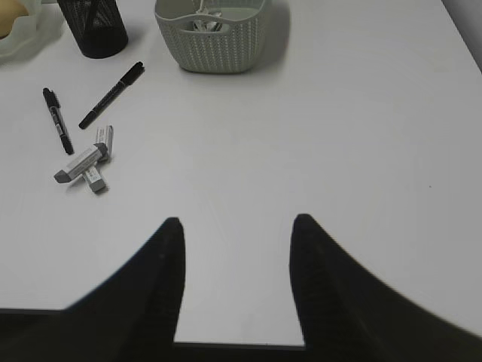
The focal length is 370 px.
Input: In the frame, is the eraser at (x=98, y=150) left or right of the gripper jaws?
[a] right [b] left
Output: b
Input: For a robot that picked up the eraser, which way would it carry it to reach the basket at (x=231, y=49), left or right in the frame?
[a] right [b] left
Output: a
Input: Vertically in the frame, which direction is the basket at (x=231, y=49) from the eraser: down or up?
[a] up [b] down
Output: a
